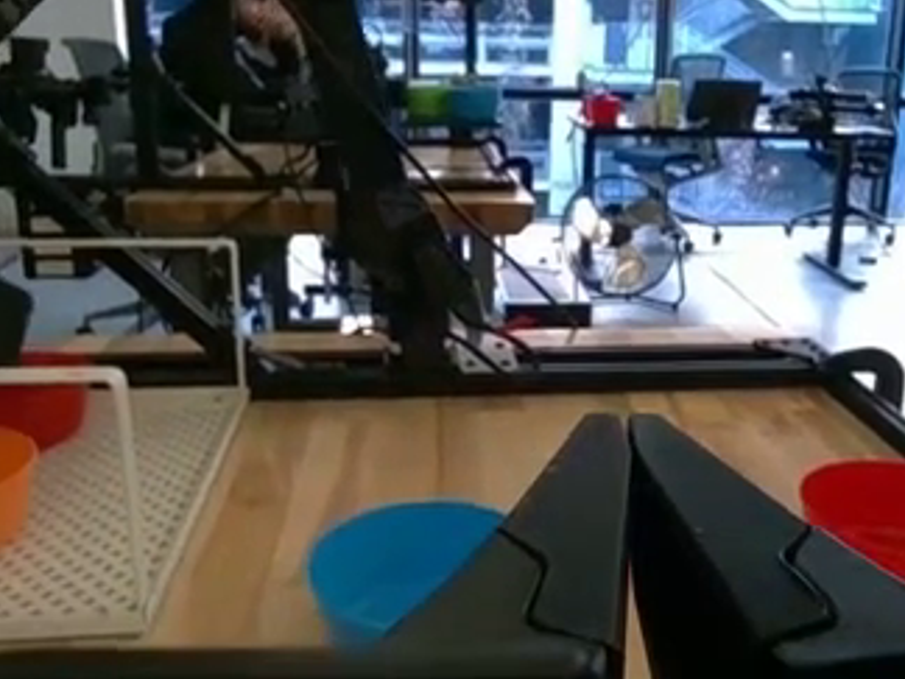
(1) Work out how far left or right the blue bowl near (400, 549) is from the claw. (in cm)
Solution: left by 9.7 centimetres
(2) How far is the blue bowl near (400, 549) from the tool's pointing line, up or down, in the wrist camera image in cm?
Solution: down by 23.8 centimetres
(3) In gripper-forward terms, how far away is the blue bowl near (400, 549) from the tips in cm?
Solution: 31.7 centimetres
